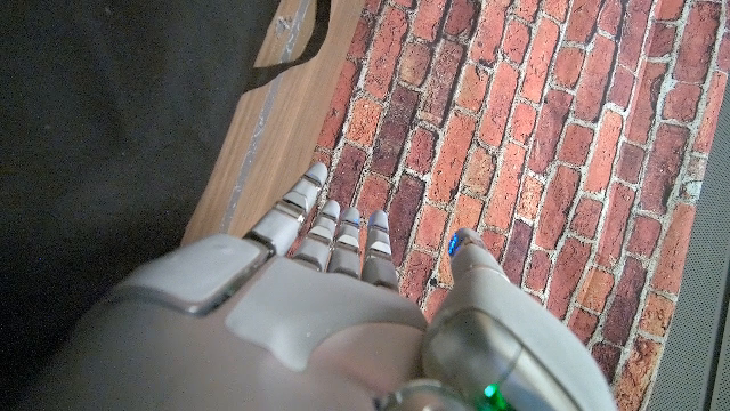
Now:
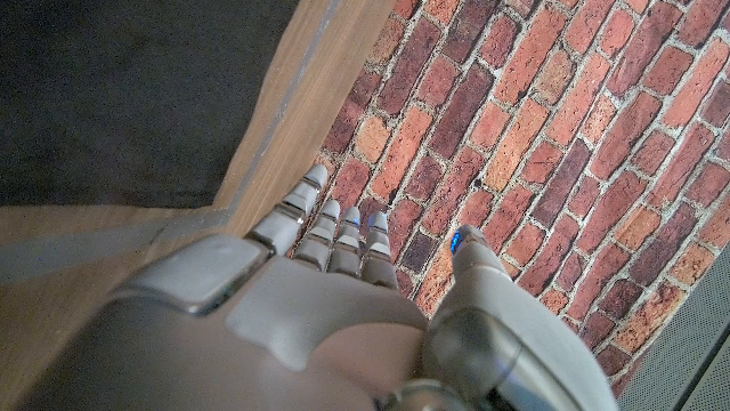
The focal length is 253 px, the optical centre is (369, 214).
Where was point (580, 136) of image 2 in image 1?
[517, 217]
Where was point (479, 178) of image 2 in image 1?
[433, 277]
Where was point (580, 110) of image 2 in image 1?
[510, 194]
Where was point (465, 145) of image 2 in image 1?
[413, 249]
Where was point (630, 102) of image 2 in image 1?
[553, 176]
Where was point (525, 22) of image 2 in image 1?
[440, 130]
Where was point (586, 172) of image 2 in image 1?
[534, 247]
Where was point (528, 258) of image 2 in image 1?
hidden
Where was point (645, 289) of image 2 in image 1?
[622, 348]
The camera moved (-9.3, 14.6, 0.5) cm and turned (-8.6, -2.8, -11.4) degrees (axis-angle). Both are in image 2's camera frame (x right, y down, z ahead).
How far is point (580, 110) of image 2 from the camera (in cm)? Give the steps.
Same point in image 1: (510, 194)
Lens distortion: small, but non-square pixels can throw off triangulation
Estimated depth ≈ 53.6 cm
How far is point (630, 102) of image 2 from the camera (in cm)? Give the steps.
Same point in image 1: (553, 176)
Lens distortion: small, but non-square pixels can throw off triangulation
Estimated depth ≈ 54.3 cm
